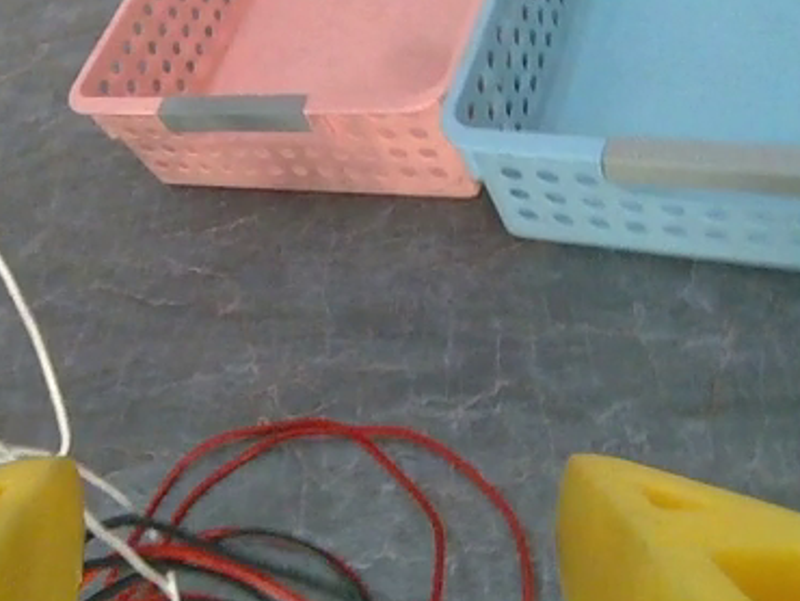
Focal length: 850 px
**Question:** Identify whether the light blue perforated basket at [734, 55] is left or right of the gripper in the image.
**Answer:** Right

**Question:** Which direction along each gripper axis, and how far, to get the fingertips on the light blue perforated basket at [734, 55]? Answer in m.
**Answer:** 0.194 m to the right / 0.048 m down / 0.310 m forward

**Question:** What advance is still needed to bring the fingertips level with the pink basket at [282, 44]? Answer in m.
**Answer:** 0.441 m

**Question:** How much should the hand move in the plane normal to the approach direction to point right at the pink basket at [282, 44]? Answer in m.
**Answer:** 0.023 m to the left / 0.084 m down

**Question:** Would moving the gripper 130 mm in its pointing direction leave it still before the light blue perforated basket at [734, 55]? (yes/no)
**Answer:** Yes

